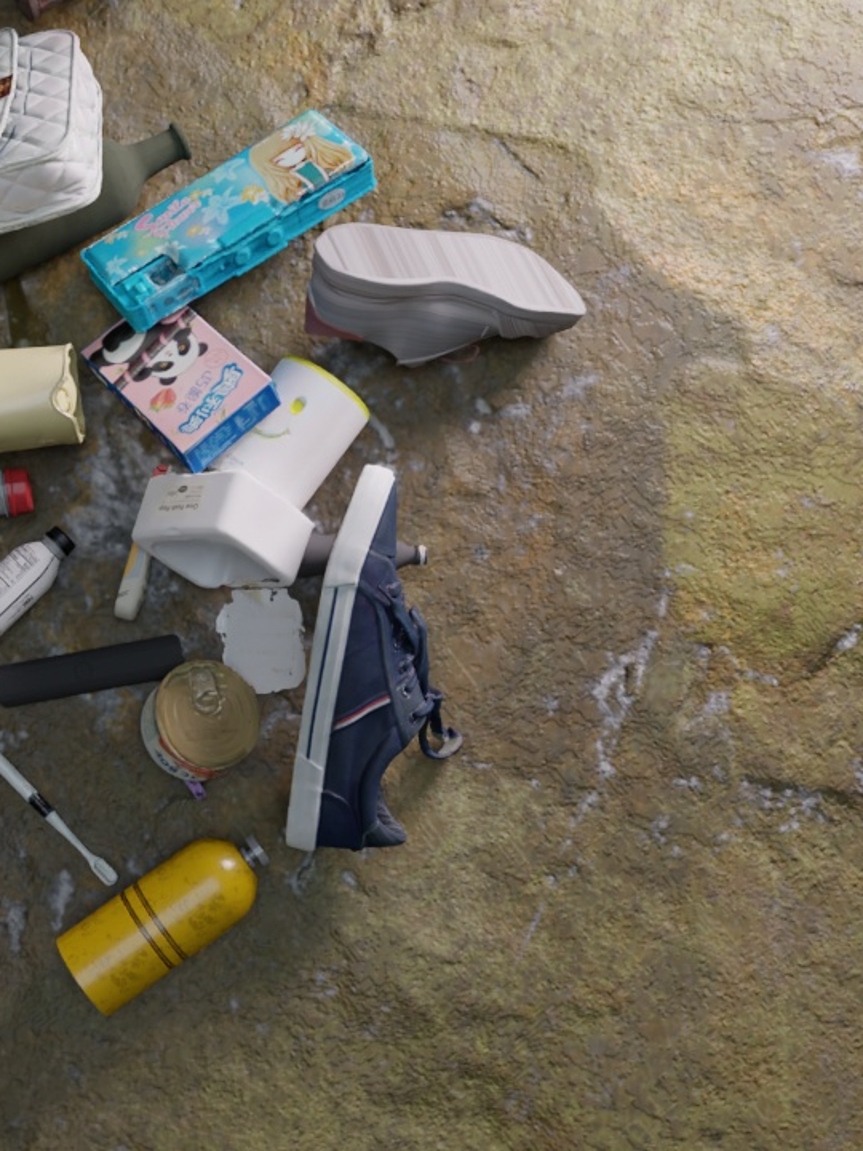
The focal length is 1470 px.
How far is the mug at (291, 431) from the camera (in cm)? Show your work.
Endpoints: (332, 374), (262, 484)
True span ≈ 10.1 cm
Apparent span = √((332 − 262)² + (484 − 374)²) = 130 px
Depth = focal length × true span ÷ apparent span = 1470 × 10.1 ÷ 130 = 114.2 cm
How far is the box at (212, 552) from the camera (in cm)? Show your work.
Endpoints: (149, 480), (302, 680)
True span ≈ 19.1 cm
Apparent span = √((302 − 149)² + (680 − 480)²) = 252 px
Depth = focal length × true span ÷ apparent span = 1470 × 19.1 ÷ 252 = 111.4 cm
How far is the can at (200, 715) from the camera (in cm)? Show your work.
Endpoints: (200, 660), (200, 784)
True span ≈ 9.5 cm
Apparent span = 784 − 660 = 124 px
Depth = focal length × true span ÷ apparent span = 1470 × 9.5 ÷ 124 = 112.6 cm
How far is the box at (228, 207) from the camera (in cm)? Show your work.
Endpoints: (107, 298), (358, 143)
True span ≈ 23.2 cm
Apparent span = √((358 − 107)² + (298 − 143)²) = 295 px
Depth = focal length × true span ÷ apparent span = 1470 × 23.2 ÷ 295 = 115.6 cm
